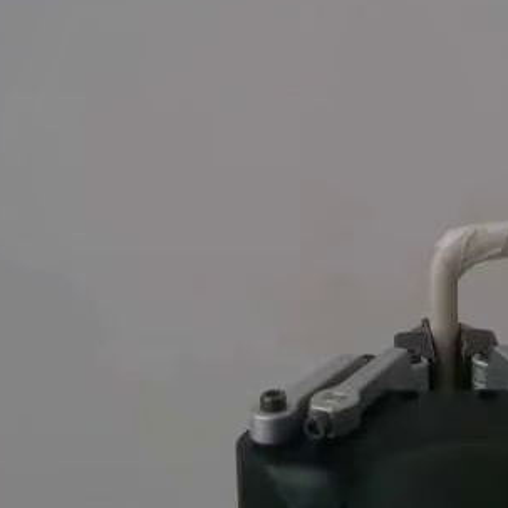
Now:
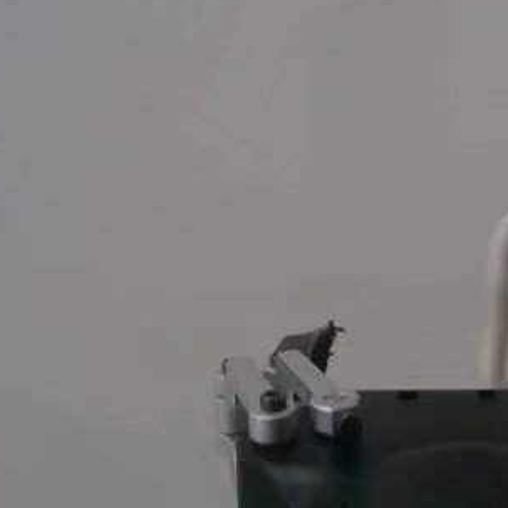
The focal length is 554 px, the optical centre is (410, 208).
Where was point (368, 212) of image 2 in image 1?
[370, 212]
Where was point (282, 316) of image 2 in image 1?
[284, 330]
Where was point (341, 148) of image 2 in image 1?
[337, 143]
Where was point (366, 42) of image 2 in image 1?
[357, 24]
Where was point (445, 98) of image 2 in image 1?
[448, 80]
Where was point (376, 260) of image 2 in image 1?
[382, 264]
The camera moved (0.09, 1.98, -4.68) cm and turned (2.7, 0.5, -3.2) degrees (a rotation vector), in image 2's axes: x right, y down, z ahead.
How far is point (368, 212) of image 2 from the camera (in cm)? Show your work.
Match in image 1: (370, 212)
Lens distortion: small
Corrected for the turn = (370, 212) rotated by (-2.7, -0.5, 3.2) degrees = (364, 236)
Disparity in y = 236 − 212 = 24 px
Pixels from centre = 236 − 208 = 28 px
Depth = (focal length × move down − pixels from centre × move ahead) ÷ disparity = (554 × 1.98 − 28 × (-4.68)) ÷ 24 = (1096.92 − (-131.04)) ÷ 24 = 1227.96 ÷ 24 = 51.2 cm
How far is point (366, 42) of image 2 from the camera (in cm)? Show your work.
Match in image 1: (357, 24)
Lens distortion: small
Corrected for the turn = (357, 24) rotated by (-2.7, -0.5, 3.2) degrees = (362, 50)
Disparity in y = 50 − 42 = 8 px, too small to triangulate
Depth ≈ 52.6 cm
